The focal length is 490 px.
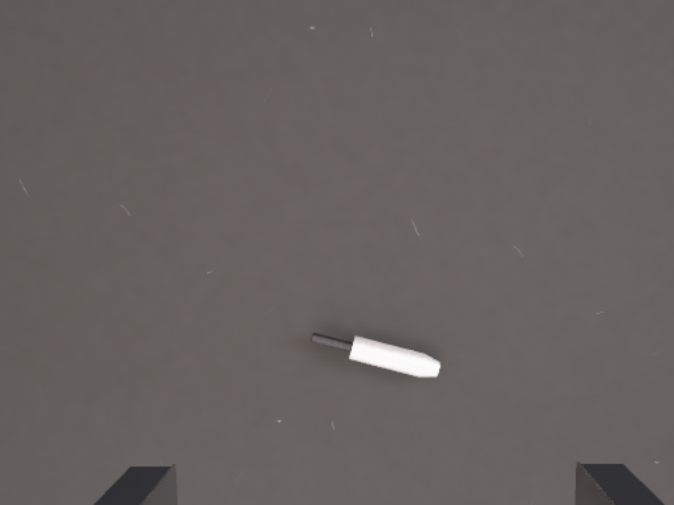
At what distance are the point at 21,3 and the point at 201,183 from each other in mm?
103

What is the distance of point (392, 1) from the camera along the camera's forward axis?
0.664 feet

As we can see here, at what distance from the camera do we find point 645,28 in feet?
0.640

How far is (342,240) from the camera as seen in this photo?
21.2cm

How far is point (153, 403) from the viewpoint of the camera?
22.5cm

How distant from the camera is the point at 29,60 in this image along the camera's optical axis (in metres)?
0.216

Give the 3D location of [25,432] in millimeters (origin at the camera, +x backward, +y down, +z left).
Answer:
(-231, 83, 142)

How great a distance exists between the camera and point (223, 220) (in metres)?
0.215

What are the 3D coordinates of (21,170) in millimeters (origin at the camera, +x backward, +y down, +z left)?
(-220, -35, 135)

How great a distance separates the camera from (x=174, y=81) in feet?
0.695

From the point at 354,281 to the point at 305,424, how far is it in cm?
6.9

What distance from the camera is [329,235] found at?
0.696 ft

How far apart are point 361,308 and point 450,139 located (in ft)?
0.264

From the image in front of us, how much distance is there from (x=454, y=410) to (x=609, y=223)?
4.11 inches
